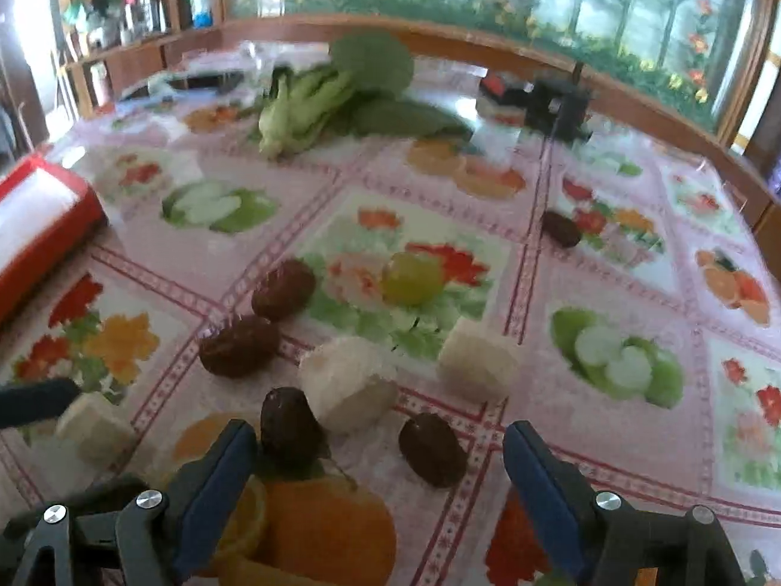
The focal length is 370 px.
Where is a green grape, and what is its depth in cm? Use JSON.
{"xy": [411, 281], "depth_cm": 15.1}
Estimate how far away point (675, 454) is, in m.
0.120
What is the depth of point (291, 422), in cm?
11.6
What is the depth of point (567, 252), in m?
0.194
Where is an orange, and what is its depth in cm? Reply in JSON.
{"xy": [332, 530], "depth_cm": 10.7}
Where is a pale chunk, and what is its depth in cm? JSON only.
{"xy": [348, 381], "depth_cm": 10.9}
